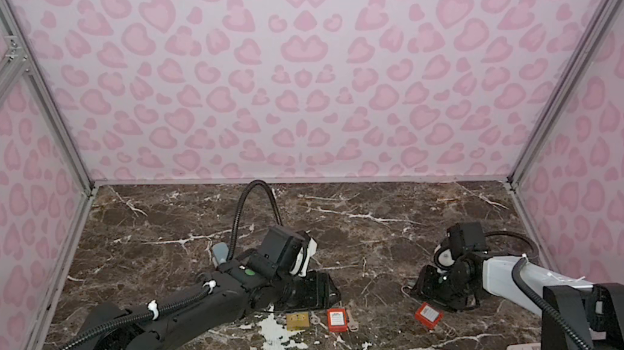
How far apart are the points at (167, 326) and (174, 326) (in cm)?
1.1
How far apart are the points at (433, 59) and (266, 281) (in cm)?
66.7
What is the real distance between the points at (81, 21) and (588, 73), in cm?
108.9
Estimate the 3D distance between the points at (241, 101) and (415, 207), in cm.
52.2
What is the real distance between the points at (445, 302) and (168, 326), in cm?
59.1
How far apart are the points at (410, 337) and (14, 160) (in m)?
0.917
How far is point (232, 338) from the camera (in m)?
0.939
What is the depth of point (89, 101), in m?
1.073
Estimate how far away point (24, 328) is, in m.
0.998
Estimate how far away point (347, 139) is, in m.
1.172
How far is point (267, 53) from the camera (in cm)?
99.2
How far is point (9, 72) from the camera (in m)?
0.886
